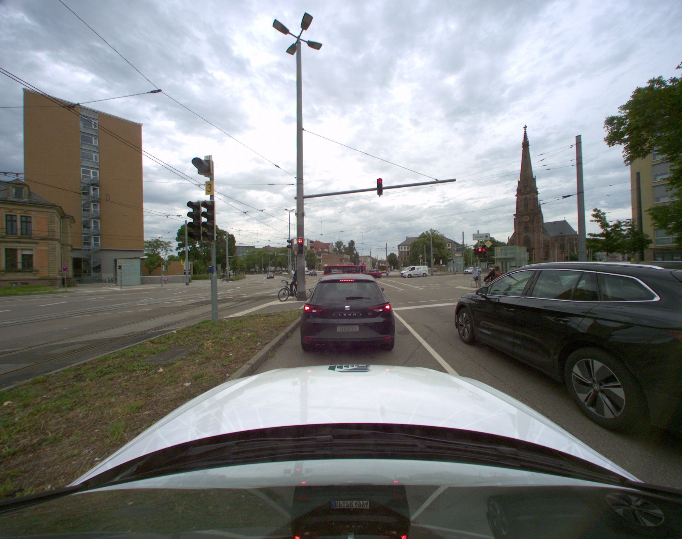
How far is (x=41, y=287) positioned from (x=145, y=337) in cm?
4214

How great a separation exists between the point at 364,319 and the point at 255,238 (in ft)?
88.6

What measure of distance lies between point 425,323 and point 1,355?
953 centimetres

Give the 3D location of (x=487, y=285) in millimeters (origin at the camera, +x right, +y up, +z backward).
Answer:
(2590, -321, -4663)

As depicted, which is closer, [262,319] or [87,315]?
[262,319]

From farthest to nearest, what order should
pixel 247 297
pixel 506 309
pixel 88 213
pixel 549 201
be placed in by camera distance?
pixel 88 213 → pixel 549 201 → pixel 247 297 → pixel 506 309

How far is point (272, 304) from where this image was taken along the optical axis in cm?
1174

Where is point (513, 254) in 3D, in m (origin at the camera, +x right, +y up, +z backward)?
(23.07, 1.89, -35.07)

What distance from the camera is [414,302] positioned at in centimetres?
1209

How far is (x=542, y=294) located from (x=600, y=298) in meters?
0.87

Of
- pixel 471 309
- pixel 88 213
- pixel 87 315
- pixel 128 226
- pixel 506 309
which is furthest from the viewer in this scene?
pixel 128 226

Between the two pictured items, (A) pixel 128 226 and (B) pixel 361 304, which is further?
(A) pixel 128 226

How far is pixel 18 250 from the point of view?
31598mm

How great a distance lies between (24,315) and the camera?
1142 cm

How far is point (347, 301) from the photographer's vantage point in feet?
14.3

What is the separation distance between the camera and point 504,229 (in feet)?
114

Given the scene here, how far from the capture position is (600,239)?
20.0m

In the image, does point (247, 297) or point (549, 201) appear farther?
point (549, 201)

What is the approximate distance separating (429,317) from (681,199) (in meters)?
37.6

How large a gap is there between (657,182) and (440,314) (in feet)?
148

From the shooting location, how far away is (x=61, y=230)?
3868 cm

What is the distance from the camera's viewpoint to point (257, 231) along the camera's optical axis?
3319cm

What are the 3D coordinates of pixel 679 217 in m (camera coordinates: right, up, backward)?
(31.34, 4.69, -23.98)
